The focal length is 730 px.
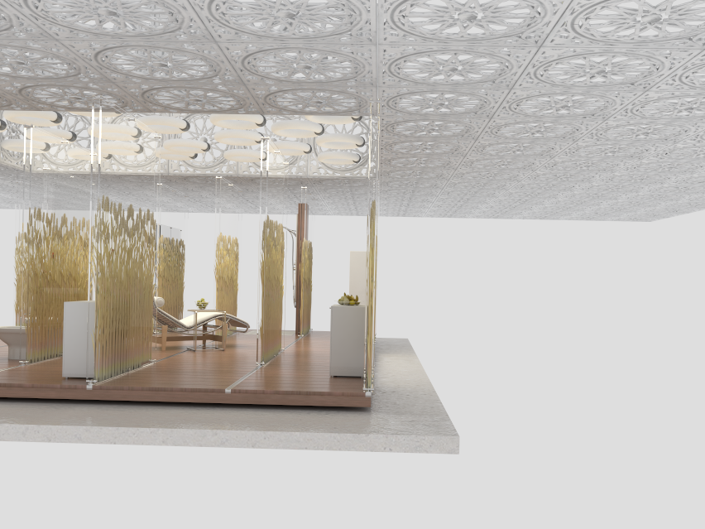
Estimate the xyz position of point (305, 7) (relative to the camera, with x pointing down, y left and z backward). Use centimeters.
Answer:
(-170, 31, -491)

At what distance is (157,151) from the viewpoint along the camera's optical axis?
833 cm

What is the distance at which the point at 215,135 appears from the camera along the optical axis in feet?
35.0

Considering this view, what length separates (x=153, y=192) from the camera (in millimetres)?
8208

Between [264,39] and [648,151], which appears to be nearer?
[264,39]

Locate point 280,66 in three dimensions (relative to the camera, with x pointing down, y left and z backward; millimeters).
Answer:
(-1682, 616, -6297)

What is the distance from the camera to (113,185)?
698 centimetres

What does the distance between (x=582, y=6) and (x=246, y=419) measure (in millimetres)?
3955

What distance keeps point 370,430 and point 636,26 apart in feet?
11.5

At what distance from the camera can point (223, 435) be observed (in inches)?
218

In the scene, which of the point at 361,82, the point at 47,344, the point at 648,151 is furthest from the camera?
the point at 648,151

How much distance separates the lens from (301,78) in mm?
6660

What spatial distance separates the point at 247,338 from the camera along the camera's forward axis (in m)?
12.3

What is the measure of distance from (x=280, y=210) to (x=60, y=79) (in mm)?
3305

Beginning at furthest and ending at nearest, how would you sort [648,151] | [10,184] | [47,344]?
[10,184], [648,151], [47,344]

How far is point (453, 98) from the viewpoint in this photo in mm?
7223

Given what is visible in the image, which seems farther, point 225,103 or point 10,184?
point 10,184

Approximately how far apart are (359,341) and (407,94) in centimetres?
249

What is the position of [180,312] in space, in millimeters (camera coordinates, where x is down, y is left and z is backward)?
(923, 3293, -14083)

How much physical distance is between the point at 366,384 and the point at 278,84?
2921mm

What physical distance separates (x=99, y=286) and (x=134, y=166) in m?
1.50

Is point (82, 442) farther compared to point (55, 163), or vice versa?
point (55, 163)

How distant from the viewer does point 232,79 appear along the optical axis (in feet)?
22.0
